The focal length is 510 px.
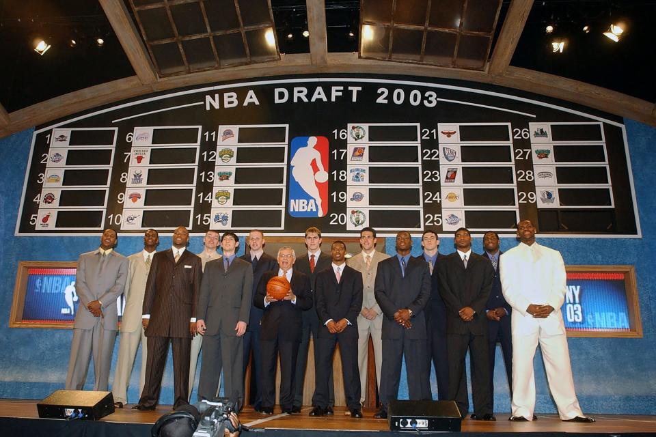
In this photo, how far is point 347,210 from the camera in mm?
6973

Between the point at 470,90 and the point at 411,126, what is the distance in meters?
1.08

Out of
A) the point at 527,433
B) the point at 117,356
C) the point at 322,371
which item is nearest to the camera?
the point at 527,433

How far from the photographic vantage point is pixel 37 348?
22.6 ft

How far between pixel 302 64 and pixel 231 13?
1.20 meters

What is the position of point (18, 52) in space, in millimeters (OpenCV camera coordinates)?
(-4819, -2583, 7922)

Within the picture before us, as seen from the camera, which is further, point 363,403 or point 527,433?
point 363,403

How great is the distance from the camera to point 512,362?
514cm

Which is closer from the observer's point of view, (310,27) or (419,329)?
(419,329)

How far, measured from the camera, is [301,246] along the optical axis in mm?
6945

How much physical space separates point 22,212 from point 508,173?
6974 mm

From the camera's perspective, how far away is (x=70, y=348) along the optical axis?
22.5ft

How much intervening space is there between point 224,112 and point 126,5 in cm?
217

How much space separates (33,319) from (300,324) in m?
4.32

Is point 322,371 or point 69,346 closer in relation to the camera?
point 322,371

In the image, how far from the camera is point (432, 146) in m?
7.20

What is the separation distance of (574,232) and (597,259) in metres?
0.45

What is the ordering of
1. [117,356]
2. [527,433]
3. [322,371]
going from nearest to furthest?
[527,433], [322,371], [117,356]

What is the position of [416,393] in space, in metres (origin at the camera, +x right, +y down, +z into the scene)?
(0.82, 1.62, 4.71)

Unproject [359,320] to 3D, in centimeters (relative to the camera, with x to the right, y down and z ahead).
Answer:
(33, 109, 540)

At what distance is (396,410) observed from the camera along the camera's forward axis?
3.53 meters

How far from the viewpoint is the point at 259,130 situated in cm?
746

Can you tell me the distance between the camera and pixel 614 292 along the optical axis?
260 inches
